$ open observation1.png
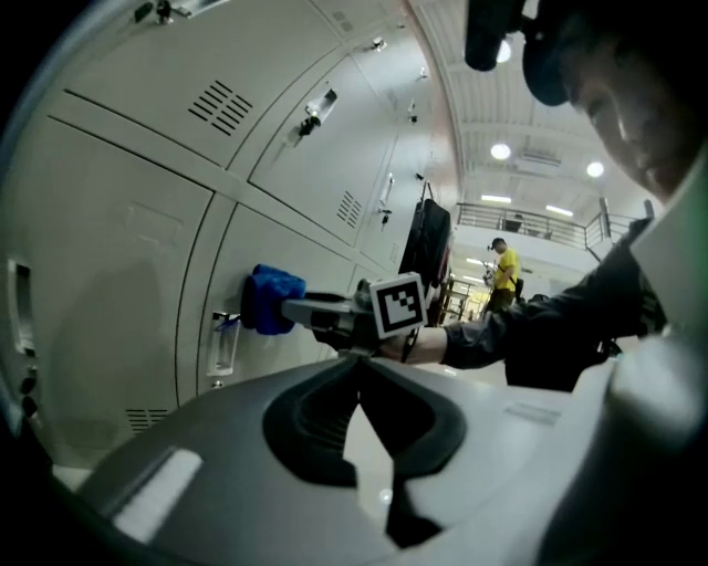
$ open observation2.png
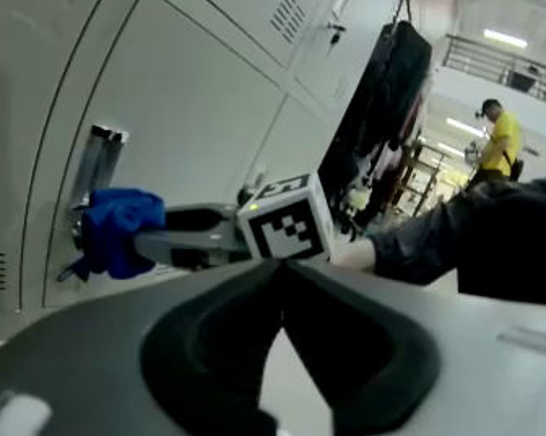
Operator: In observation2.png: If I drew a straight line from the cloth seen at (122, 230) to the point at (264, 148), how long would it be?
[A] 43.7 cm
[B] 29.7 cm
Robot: [B] 29.7 cm
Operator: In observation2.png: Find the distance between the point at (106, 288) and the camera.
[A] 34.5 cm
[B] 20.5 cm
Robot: [A] 34.5 cm
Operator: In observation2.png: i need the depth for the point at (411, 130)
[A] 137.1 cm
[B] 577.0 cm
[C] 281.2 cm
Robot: [A] 137.1 cm
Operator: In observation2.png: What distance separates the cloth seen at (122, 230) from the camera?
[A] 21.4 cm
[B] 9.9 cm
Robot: [A] 21.4 cm
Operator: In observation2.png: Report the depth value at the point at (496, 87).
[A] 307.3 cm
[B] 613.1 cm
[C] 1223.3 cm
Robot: [A] 307.3 cm
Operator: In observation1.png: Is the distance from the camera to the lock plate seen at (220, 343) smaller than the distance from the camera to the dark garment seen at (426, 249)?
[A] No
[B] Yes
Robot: [B] Yes
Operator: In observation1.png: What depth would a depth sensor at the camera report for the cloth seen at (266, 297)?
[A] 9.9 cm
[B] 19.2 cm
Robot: [B] 19.2 cm
